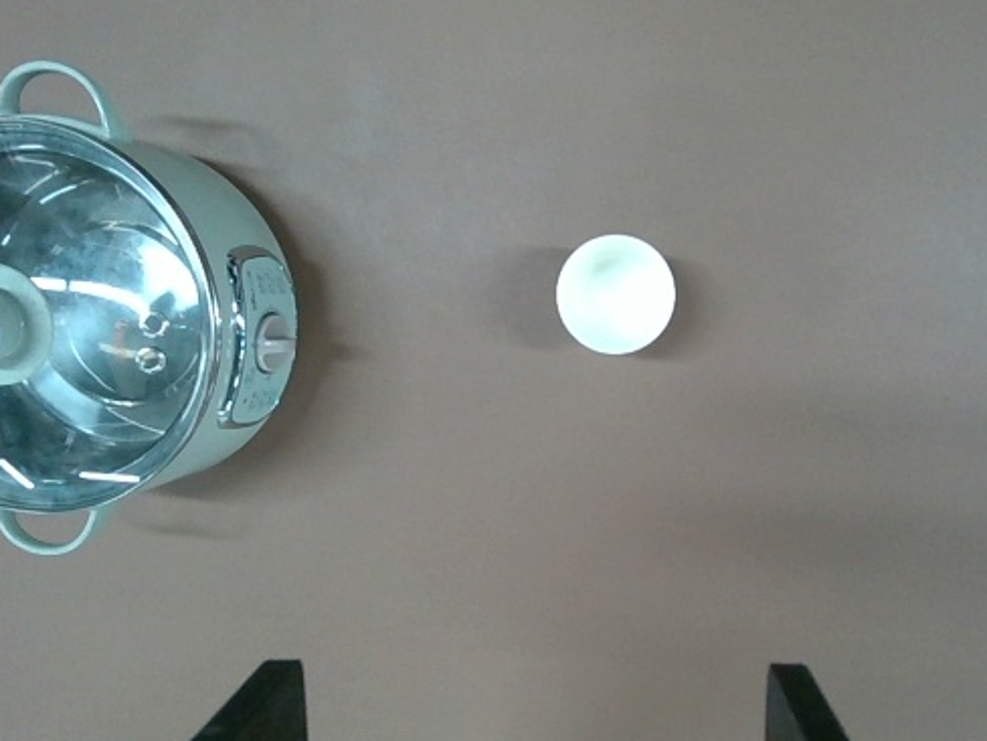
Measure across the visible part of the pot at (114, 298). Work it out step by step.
True size ≈ 24.8 cm
Opposite edges: (114, 108), (114, 503)
Size in the image = 503 − 108 = 395 px
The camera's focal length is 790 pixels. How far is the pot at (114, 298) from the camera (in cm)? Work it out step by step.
Depth = focal length × true size ÷ size in the image = 790 × 24.8 ÷ 395 = 49.6 cm
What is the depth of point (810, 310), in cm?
59.0
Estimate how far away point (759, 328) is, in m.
0.59
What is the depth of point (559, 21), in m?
0.57
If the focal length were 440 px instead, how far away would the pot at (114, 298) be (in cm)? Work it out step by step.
Depth = focal length × true size ÷ size in the image = 440 × 24.8 ÷ 395 = 27.6 cm
